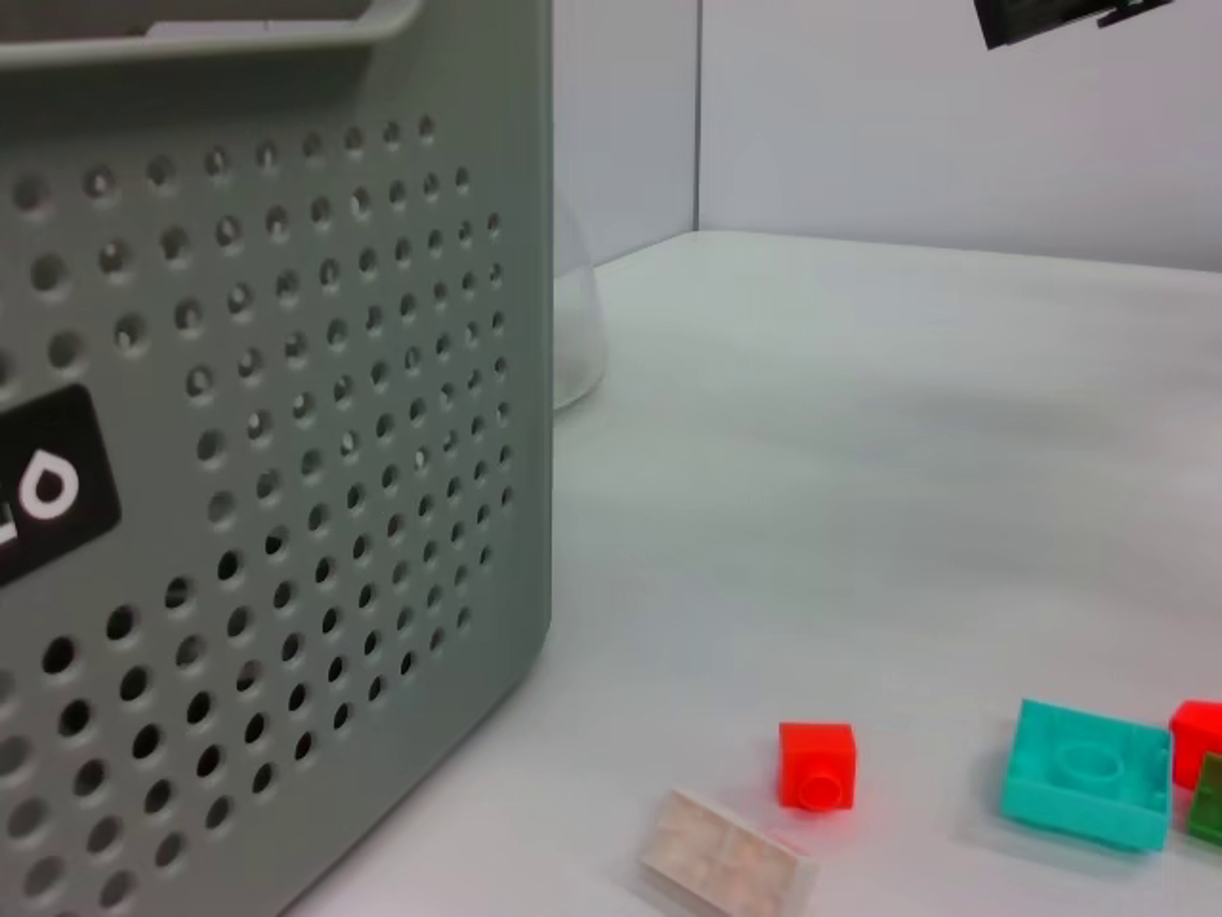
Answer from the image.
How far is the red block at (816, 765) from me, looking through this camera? roughly 24.8cm
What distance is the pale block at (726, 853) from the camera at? roughly 22.5cm
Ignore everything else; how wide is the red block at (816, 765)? roughly 1.6cm
